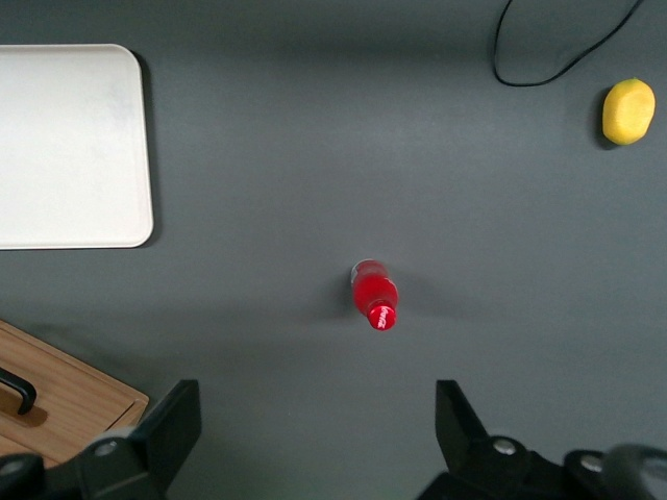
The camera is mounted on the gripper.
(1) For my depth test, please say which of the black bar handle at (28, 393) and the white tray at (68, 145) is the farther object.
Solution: The white tray.
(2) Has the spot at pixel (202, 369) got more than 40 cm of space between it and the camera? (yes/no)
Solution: Yes.
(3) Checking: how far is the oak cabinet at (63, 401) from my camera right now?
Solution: 52.0 cm.
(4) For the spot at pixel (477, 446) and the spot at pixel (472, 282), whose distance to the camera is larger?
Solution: The spot at pixel (472, 282).
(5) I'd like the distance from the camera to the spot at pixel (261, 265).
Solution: 57.8 cm.
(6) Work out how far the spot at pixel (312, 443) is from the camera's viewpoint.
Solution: 61.9 cm.
